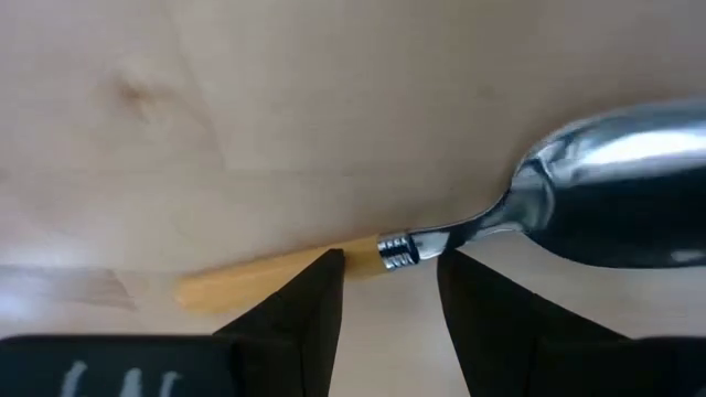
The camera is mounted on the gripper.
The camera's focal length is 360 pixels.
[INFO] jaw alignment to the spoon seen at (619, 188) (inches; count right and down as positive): (2, -1)
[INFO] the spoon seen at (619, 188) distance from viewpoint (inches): 3
